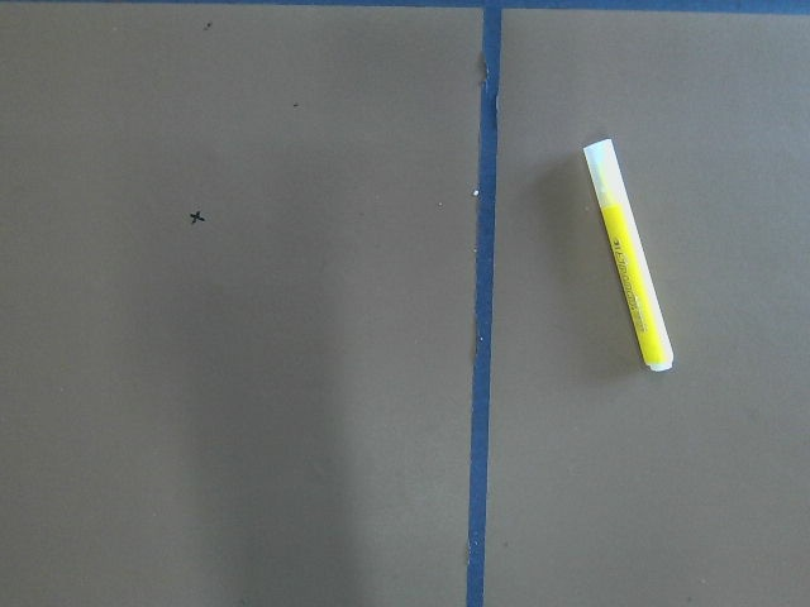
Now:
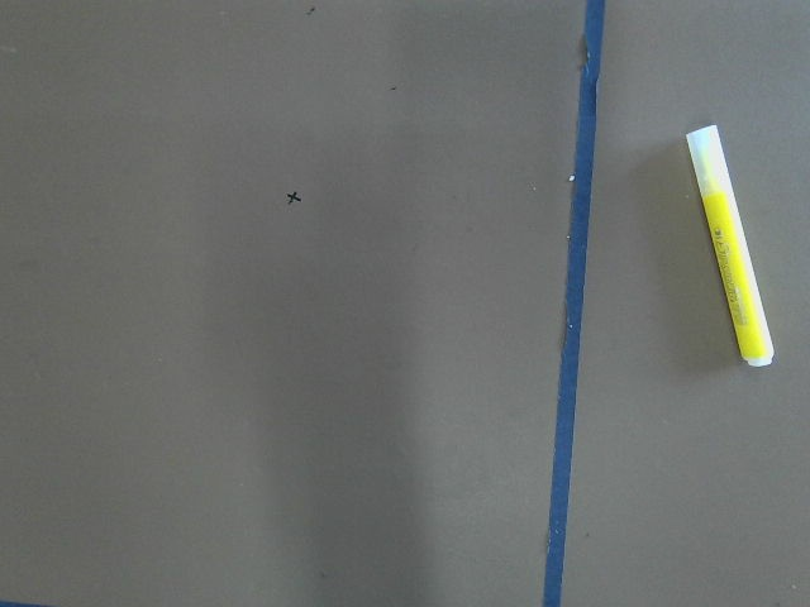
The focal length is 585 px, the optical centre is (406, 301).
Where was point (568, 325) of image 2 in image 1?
[479, 338]
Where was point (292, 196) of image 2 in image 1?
[196, 216]
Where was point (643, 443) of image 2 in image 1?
[555, 450]
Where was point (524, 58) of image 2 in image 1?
[425, 75]
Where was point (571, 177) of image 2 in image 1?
[475, 192]
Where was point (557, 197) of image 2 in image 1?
[463, 212]
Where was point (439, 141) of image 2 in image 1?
[344, 157]
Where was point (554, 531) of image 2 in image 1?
[474, 542]
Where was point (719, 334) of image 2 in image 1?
[623, 341]
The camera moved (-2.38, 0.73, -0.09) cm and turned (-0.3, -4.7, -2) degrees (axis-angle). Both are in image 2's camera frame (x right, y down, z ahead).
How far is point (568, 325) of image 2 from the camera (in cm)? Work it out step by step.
Match in image 1: (479, 338)
Lens distortion: small
Corrected for the turn = (479, 338) rotated by (0.3, 4.7, 2) degrees = (527, 339)
Disparity in x = 527 − 568 = -41 px
Pixels from centre = 527 − 406 = 121 px
Depth = (focal length × move right − pixels from centre × move ahead) / disparity = (585 × (-2.38) − 121 × (-0.09)) / (-41) = (-1392.3 − (-10.89)) / (-41) = -1381.41 / (-41) = 33.7 cm
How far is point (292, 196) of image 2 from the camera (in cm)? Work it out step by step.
Match in image 1: (196, 216)
Lens distortion: small
Corrected for the turn = (196, 216) rotated by (0.3, 4.7, 2) degrees = (252, 209)
Disparity in x = 252 − 292 = -40 px
Pixels from centre = 252 − 406 = -154 px
Depth = (focal length × move right − pixels from centre × move ahead) / disparity = (585 × (-2.38) − (-154) × (-0.09)) / (-40) = (-1392.3 − 13.86) / (-40) = -1406.16 / (-40) = 35.2 cm
